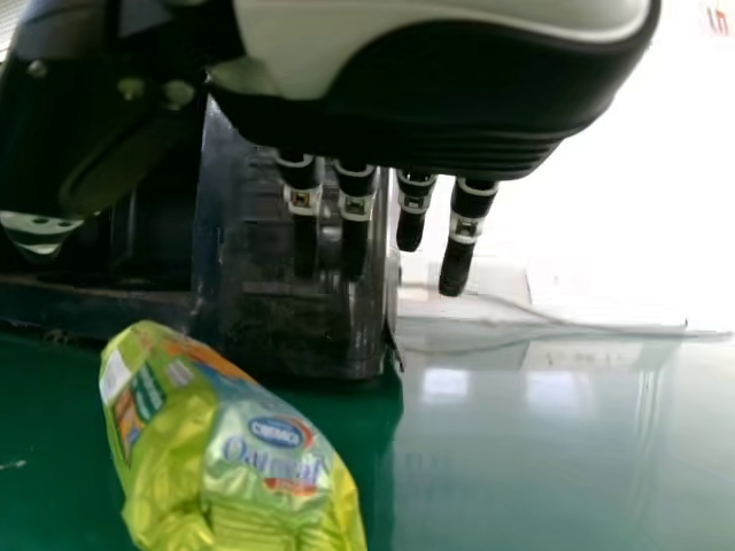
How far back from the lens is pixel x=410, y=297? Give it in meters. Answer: 0.690 meters
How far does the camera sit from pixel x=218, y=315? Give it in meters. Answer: 0.249 meters
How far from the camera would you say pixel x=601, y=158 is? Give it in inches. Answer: 28.9 inches
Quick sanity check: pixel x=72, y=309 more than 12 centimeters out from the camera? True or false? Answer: true
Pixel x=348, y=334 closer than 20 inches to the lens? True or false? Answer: true
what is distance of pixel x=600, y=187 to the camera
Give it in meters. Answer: 0.733 meters
